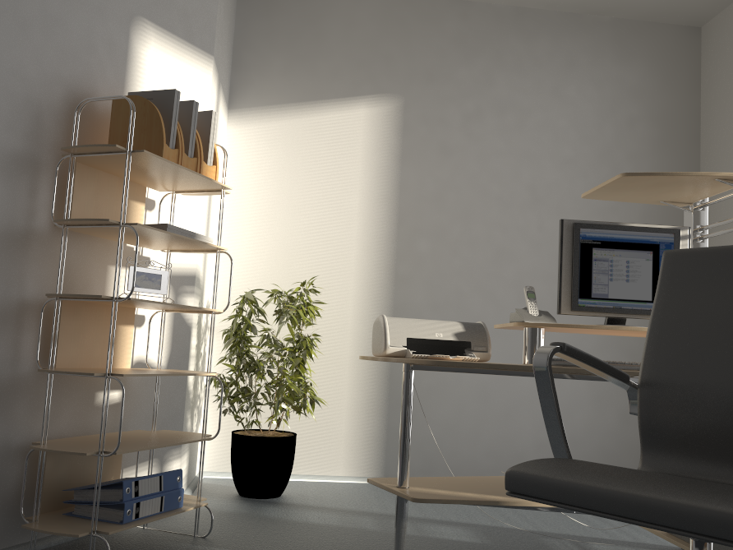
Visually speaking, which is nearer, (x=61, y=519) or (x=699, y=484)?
(x=699, y=484)

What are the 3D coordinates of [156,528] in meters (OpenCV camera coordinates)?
(-0.84, 1.02, 2.94)

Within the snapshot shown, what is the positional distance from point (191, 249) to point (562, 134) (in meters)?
2.64

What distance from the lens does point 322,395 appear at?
4.26 m

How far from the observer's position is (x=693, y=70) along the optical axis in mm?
4708

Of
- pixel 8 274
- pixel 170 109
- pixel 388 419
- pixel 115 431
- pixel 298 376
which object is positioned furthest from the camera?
pixel 388 419

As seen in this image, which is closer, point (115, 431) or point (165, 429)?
point (115, 431)

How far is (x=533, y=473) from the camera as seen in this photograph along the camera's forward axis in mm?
1367

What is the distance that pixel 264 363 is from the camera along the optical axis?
3.65 meters

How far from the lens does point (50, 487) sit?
2.56 meters

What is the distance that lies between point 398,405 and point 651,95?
2.56 meters

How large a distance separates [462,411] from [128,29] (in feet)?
8.94

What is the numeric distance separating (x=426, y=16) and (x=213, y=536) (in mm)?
3282

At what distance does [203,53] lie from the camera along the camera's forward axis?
3.50 meters

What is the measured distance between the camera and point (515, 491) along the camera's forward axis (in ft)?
4.56

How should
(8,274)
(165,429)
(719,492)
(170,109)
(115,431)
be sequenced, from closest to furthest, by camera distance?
(719,492) < (8,274) < (170,109) < (115,431) < (165,429)

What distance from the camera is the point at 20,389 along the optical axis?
2519mm

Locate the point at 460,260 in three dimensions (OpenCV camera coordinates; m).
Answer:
(0.57, -0.09, 4.42)

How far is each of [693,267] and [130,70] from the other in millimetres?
2316

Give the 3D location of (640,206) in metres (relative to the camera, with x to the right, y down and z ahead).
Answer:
(1.74, -0.43, 4.57)

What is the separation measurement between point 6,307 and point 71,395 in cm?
45

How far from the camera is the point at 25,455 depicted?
2.54 m
